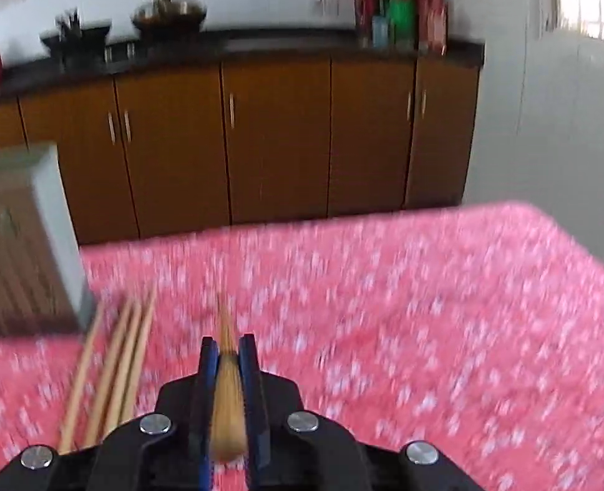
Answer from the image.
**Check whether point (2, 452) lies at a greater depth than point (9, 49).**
No

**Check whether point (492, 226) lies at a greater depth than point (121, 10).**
No

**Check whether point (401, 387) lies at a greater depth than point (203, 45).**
No

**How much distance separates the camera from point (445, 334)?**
The depth is 0.300 m.

